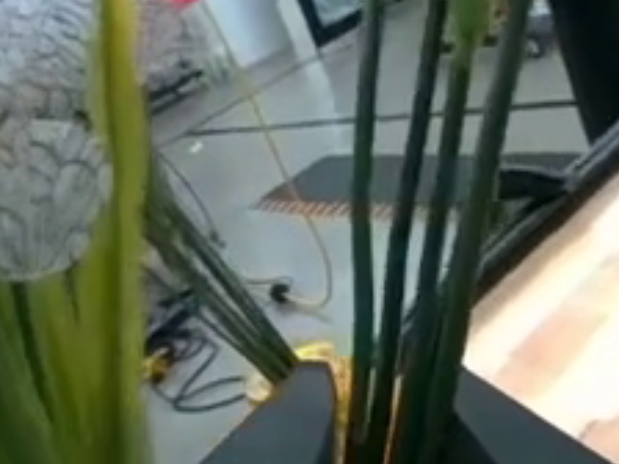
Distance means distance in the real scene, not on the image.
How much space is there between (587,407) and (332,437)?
369 millimetres

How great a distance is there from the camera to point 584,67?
155.5 centimetres

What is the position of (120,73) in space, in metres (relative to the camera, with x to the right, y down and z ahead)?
(-0.026, -0.022, 0.124)

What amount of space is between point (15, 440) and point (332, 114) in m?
4.281

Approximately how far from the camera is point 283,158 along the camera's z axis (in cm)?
411.5

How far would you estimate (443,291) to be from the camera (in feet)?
0.314

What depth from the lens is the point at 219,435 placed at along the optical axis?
7.263 feet

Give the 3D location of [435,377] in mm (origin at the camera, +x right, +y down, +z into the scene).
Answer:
(13, 15, 95)

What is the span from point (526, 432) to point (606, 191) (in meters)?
0.575

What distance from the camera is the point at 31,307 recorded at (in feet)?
0.396

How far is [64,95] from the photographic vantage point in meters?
0.122

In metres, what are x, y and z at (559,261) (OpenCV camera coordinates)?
(0.157, 0.018, 0.565)

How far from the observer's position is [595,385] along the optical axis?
439 millimetres

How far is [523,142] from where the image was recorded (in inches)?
128.97

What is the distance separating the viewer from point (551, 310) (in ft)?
1.691
